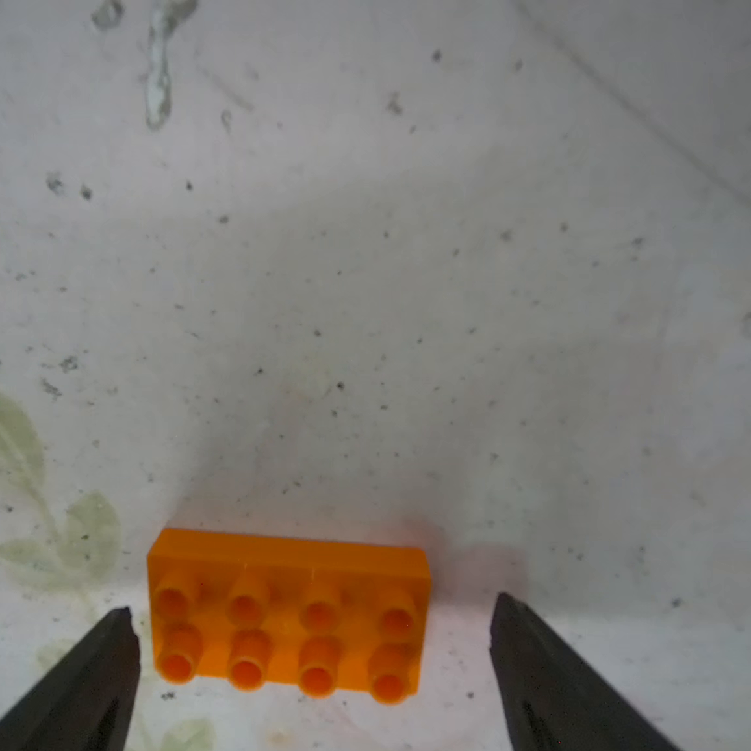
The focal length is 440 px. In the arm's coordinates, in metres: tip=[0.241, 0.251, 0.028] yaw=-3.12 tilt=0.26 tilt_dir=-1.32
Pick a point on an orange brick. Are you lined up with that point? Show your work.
Orange brick: at (288, 611)
Where the gripper would land: (315, 630)
Offset right in the picture ~ -0.007 m
Offset up in the picture ~ 0.002 m
Picture right, in the arm's axes = (cos(yaw), sin(yaw)) = (cos(-3.12), sin(-3.12)) = (-1.000, -0.022)
Picture up, in the arm's axes = (-sin(yaw), cos(yaw)) = (0.022, -1.000)
Move = offset right * picture right + offset up * picture up = -0.007 * (-1.000, -0.022) + 0.002 * (0.022, -1.000) = (0.007, -0.002) m
New position = tip + move = (0.241, 0.251) + (0.007, -0.002) = (0.248, 0.249) m
Distance to move = sqrt(0.007**2 + (-0.002)**2) = 0.007 m
Lined up (within 0.02 m)? 0.007 < 0.02, so yes
